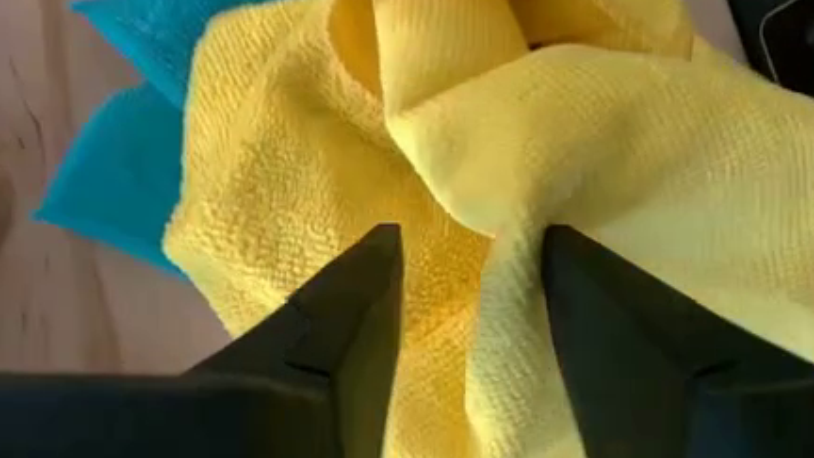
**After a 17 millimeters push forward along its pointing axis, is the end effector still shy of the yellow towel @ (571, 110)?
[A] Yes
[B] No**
B

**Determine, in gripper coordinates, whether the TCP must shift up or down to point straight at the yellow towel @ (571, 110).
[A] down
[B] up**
B

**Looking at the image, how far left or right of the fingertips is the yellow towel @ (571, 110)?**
Right: 1.6 centimeters

